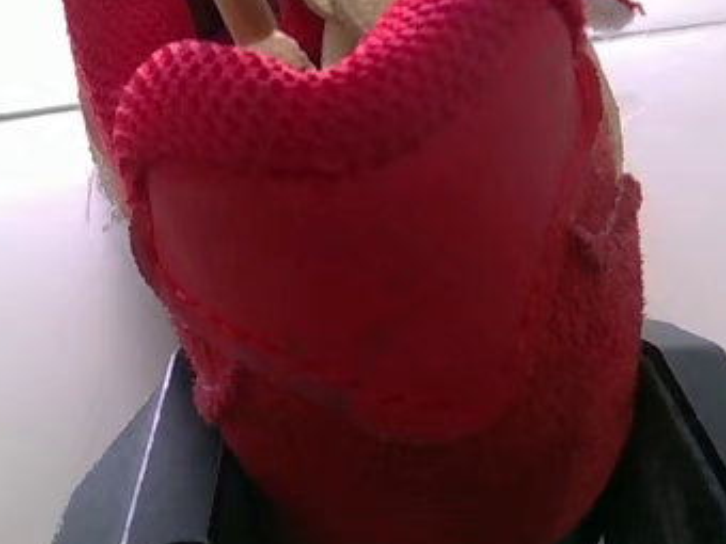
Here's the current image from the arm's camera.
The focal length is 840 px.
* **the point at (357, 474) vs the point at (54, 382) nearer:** The point at (357, 474)
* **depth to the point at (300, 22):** 74 millimetres
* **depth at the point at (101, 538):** 63 millimetres
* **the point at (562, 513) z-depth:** 74 millimetres
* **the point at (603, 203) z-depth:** 67 millimetres
